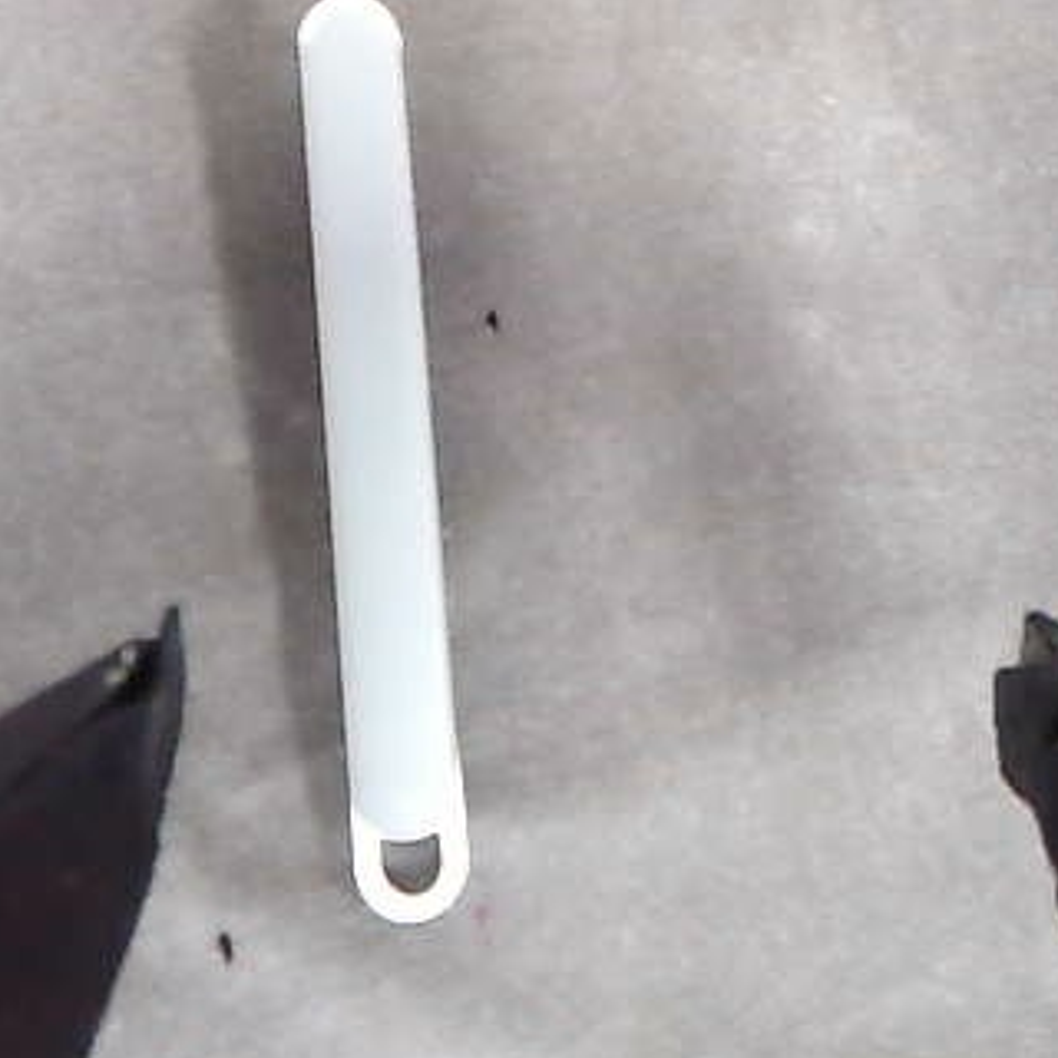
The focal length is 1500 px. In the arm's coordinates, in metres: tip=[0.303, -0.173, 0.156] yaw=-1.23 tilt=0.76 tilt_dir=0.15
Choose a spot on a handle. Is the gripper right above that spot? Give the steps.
Handle: at (371, 338)
Spot straight below the gripper: (456, 821)
Error right in the image ≈ -0.020 m
Error up in the image ≈ 0.080 m
Image right, in the arm's axes = (cos(yaw), sin(yaw)) = (cos(-1.23), sin(-1.23)) = (0.334, -0.942)
Image up, in the arm's axes = (-sin(yaw), cos(yaw)) = (0.942, 0.334)
Move = error right × image right + error up × image up = -0.020 × (0.334, -0.942) + 0.080 × (0.942, 0.334) = (0.069, 0.046) m
New position = tip + move = (0.303, -0.173) + (0.069, 0.046) = (0.372, -0.127) m
Length of the move = √(0.069² + 0.046²) = 0.083 m
Lined up (within 0.02 m)? 0.083 ≥ 0.02, so no
